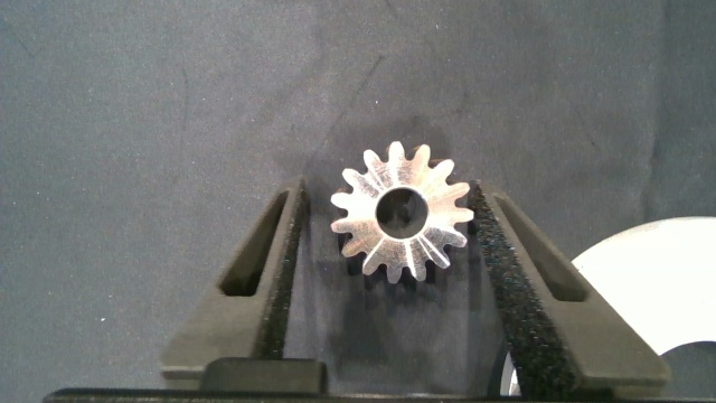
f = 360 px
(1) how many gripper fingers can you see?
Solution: there are two gripper fingers.
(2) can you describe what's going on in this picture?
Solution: a gripper's two fingers are positioned on either side of a small metal gear with a hole in its middle. the gear rests on a dark, slightly scuffed surface. part of a white curved object shows at the right edge, partly hidden behind the right finger.
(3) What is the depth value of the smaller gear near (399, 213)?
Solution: About 12.8 centimeters.
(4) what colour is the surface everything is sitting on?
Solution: dark grey
